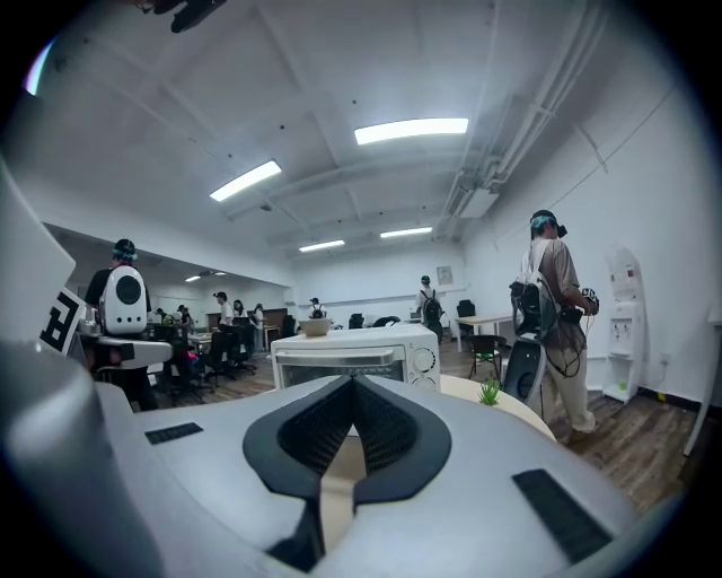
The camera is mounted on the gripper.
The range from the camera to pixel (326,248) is 205.5 inches.
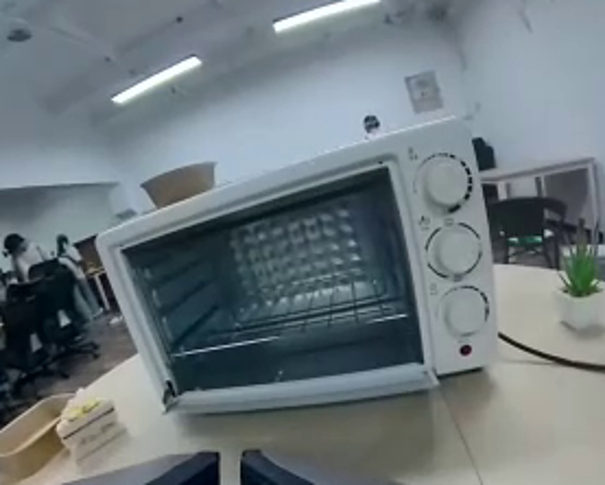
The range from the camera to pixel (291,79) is 183.2 inches.
